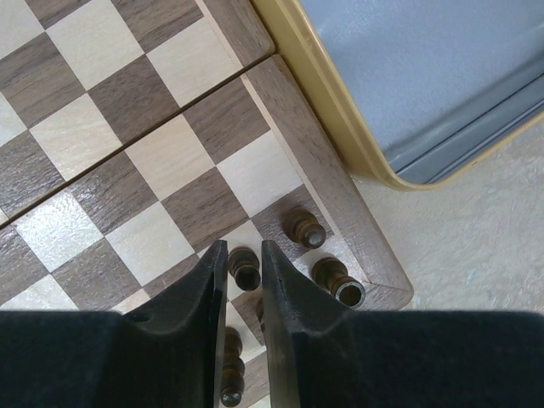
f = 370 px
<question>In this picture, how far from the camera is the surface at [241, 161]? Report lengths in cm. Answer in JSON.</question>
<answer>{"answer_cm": 17.2}</answer>
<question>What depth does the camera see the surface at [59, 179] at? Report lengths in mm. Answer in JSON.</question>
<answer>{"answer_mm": 159}</answer>
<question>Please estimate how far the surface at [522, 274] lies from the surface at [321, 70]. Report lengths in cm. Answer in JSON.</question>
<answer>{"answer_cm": 18.7}</answer>
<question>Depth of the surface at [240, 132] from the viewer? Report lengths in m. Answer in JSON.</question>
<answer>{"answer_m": 0.170}</answer>
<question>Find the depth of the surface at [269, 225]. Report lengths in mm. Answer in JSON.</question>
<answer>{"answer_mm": 178}</answer>
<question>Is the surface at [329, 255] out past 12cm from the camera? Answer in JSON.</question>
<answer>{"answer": true}</answer>
